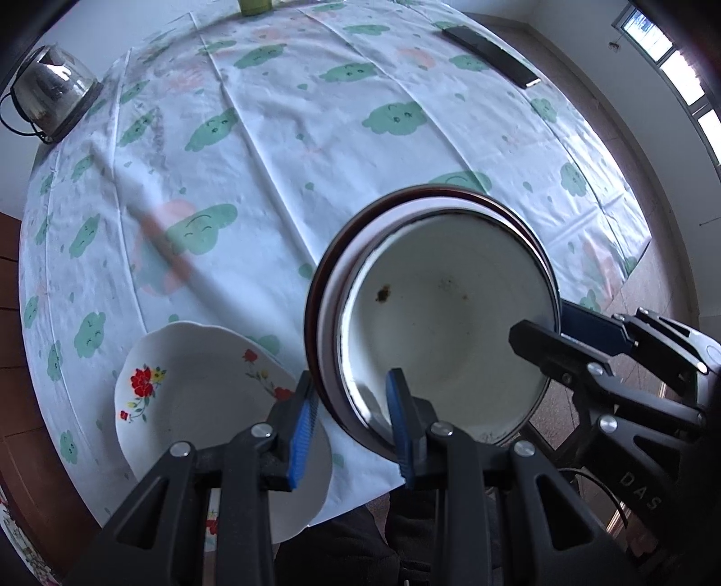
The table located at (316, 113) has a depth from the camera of 0.220 meters.
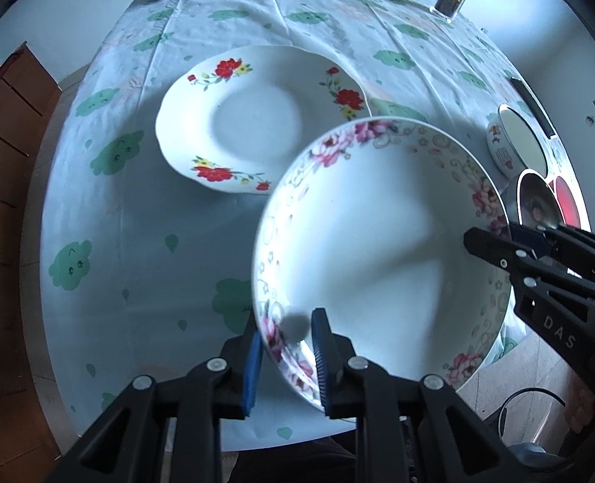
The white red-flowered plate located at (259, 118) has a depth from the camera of 0.203 meters.
